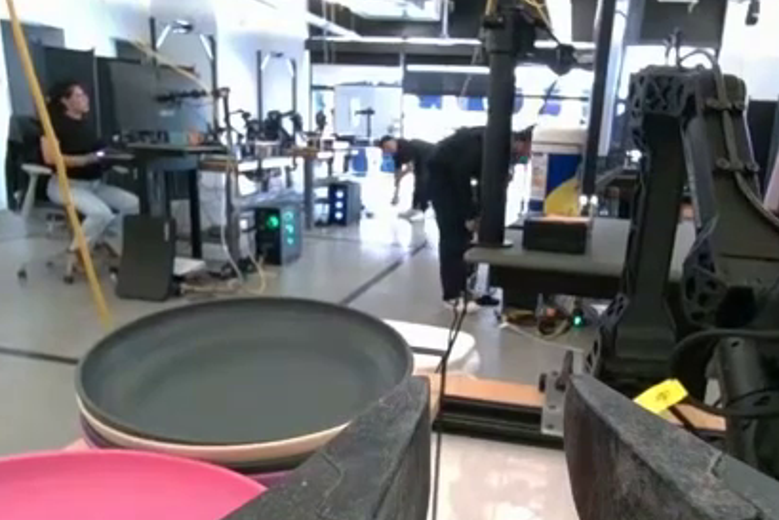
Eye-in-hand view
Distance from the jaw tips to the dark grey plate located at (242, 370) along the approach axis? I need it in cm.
About 27.4 centimeters.

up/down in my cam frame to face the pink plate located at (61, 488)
Go down to aim at the pink plate located at (61, 488).

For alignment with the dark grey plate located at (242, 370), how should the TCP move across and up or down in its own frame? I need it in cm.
In gripper coordinates, pointing the fingers straight at the dark grey plate located at (242, 370) calls for a shift of 14.6 centimeters to the left and 12.5 centimeters down.

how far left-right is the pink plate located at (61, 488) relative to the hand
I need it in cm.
Approximately 17.1 centimeters to the left.

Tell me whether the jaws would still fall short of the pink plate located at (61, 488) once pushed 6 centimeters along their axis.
yes

